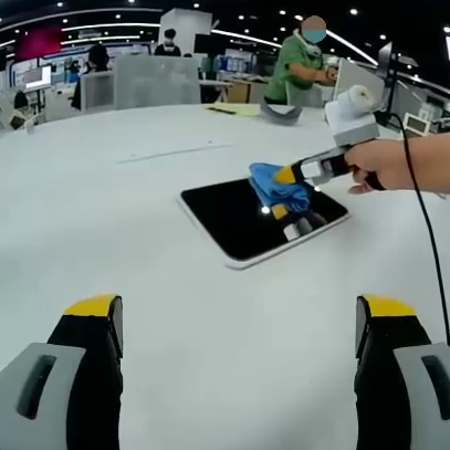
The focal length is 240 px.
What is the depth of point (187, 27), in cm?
483.8
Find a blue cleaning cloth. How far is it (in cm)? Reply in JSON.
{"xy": [272, 192], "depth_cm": 36.2}
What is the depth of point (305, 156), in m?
0.580
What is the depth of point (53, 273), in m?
0.187
